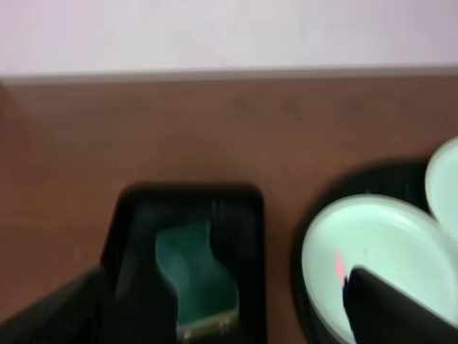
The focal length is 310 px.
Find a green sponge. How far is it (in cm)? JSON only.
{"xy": [201, 281], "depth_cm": 33.8}
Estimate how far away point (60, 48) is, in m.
0.598
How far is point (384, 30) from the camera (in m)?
0.538
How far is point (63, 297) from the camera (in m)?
0.071
